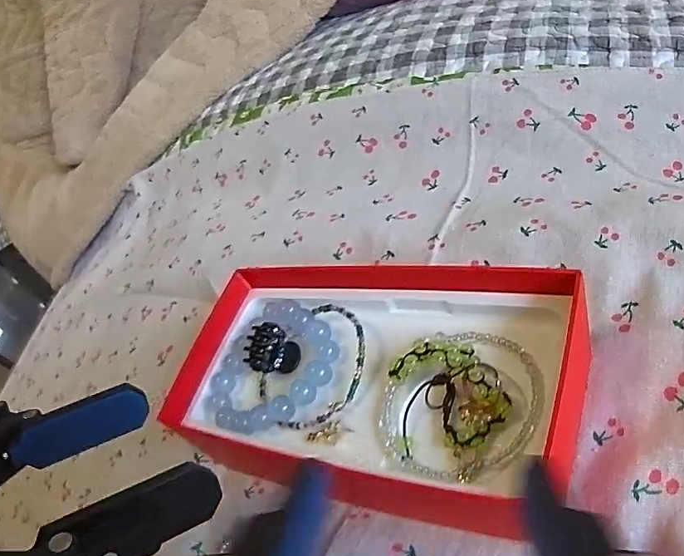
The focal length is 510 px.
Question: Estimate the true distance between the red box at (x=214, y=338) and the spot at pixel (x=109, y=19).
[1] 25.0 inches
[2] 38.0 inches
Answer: [1] 25.0 inches

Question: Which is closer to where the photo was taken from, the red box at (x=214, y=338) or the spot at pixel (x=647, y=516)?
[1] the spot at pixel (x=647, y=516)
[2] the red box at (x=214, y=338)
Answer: [1] the spot at pixel (x=647, y=516)

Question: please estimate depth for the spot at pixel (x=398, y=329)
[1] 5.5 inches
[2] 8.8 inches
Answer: [2] 8.8 inches

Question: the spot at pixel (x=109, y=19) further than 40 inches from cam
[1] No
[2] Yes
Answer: [1] No

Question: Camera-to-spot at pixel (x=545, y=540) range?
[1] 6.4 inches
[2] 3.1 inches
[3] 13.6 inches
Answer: [2] 3.1 inches

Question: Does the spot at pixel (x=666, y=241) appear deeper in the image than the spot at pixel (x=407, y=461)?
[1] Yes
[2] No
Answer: [1] Yes

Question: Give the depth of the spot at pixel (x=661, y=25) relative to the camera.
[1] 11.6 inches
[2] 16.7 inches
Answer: [1] 11.6 inches

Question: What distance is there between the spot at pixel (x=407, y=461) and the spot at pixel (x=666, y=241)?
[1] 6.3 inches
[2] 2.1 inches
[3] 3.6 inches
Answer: [1] 6.3 inches

